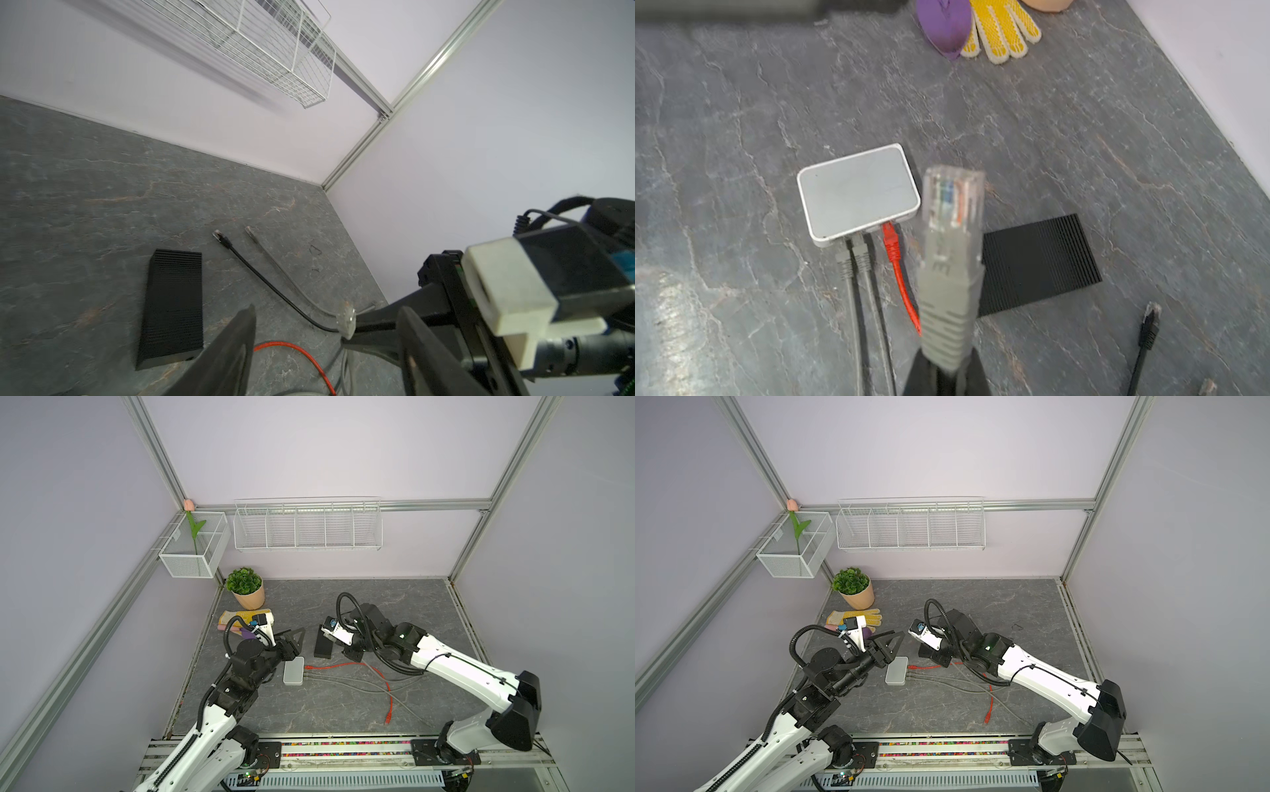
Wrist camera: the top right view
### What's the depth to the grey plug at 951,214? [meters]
0.076 meters, roughly.

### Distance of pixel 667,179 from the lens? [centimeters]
Looks like 32.8 centimeters.

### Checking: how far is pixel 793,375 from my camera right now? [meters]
About 0.303 meters from the camera.

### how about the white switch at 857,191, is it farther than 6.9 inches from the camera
Yes.

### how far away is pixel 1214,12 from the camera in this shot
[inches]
Looks like 19.5 inches.

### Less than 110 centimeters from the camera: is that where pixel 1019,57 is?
Yes.

